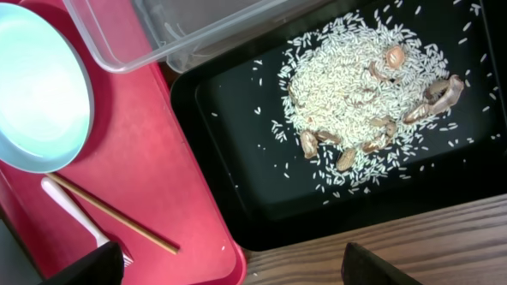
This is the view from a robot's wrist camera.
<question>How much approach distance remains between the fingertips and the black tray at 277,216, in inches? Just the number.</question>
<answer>6.9</answer>
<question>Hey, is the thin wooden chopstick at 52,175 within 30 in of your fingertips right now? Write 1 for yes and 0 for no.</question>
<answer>1</answer>
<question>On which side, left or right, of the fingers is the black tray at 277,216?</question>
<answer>right</answer>
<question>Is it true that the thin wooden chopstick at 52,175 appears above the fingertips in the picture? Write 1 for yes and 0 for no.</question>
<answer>1</answer>
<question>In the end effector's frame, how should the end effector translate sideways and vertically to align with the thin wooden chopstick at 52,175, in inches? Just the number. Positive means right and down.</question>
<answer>-9.0, 3.9</answer>
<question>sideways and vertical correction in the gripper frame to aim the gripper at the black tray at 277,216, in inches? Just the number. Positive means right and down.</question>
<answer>1.9, 4.6</answer>
